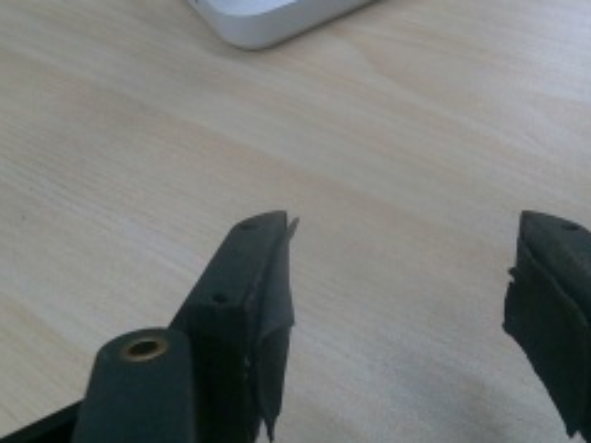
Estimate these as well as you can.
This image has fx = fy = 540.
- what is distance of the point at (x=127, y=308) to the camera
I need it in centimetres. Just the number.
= 15.6
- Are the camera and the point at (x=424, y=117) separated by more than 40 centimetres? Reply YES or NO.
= NO
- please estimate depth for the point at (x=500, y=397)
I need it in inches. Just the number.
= 4.9
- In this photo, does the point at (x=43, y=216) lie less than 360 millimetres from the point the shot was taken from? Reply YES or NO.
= YES
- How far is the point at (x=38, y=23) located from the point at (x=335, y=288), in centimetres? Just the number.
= 19.1
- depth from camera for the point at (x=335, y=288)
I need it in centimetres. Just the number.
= 15.0
